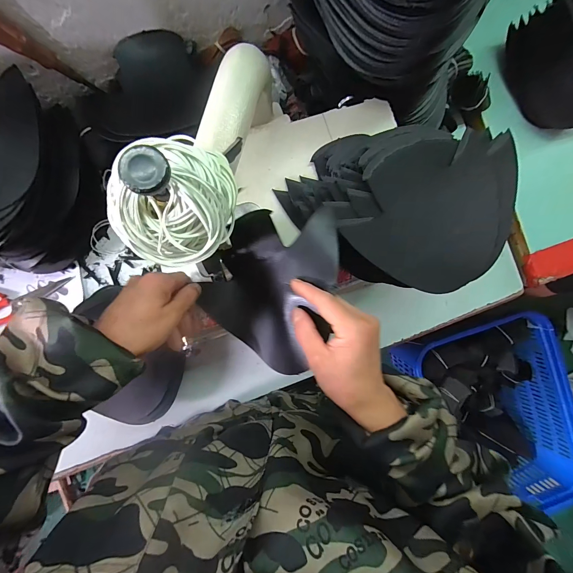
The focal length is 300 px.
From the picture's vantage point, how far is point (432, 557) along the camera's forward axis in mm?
230

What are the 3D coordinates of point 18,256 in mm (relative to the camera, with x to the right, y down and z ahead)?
(-365, -42, 404)

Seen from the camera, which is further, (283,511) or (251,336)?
(251,336)

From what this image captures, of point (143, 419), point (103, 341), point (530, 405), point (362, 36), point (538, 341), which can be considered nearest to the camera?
point (103, 341)

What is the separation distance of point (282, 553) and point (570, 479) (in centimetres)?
144.1

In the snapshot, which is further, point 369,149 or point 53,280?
point 53,280

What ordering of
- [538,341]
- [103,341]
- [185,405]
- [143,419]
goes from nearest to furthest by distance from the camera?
[103,341], [143,419], [185,405], [538,341]

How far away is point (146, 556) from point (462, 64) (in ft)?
2.415

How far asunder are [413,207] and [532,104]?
45.7cm

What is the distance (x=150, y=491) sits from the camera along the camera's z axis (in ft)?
0.775

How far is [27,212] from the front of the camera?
35.1 centimetres

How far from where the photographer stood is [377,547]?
20.2cm

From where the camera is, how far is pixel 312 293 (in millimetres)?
276

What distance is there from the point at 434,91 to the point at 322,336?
1.340ft

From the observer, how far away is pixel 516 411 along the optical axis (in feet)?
4.107

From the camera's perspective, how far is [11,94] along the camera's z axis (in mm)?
358

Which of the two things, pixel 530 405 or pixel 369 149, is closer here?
pixel 369 149

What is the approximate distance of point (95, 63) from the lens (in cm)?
41.8

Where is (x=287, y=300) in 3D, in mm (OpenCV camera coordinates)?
(1, 16, 326)

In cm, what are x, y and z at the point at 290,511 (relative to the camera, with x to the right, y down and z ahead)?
(0.3, 16.7, 22.2)

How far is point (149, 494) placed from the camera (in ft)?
0.764

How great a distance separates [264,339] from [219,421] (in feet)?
0.483

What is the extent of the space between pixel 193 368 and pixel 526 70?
77.3cm
